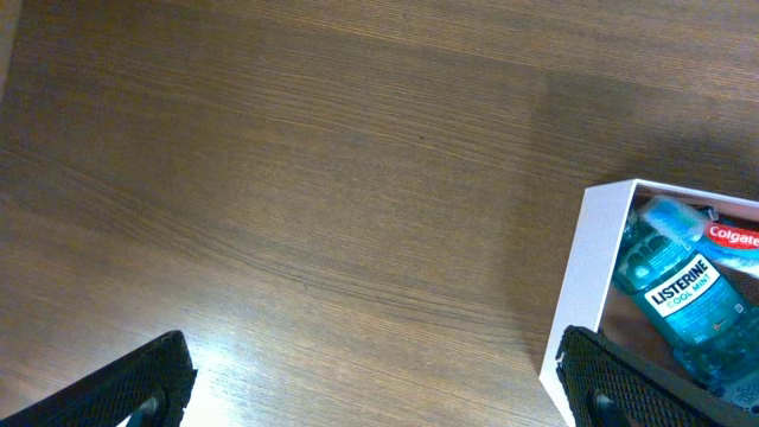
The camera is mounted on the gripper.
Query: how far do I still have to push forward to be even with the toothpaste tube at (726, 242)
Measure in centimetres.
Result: I'd say 19.0 centimetres.
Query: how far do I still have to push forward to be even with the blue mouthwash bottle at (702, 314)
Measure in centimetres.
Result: I'd say 17.6 centimetres.
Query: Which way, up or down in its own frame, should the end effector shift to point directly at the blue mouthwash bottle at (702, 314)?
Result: It's down.
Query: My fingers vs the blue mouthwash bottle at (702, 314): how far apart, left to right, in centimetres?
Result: Looks like 26.6 centimetres right.
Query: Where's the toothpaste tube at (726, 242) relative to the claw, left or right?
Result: From what I can see, right.
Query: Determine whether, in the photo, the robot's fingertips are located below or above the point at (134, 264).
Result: In the photo, the robot's fingertips are below the point at (134, 264).
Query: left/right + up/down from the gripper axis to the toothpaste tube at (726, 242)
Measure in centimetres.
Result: Move the gripper 27.3 centimetres right and 8.0 centimetres down.
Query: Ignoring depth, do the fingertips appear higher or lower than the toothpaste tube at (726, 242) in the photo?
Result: In the photo, the fingertips appear lower than the toothpaste tube at (726, 242).
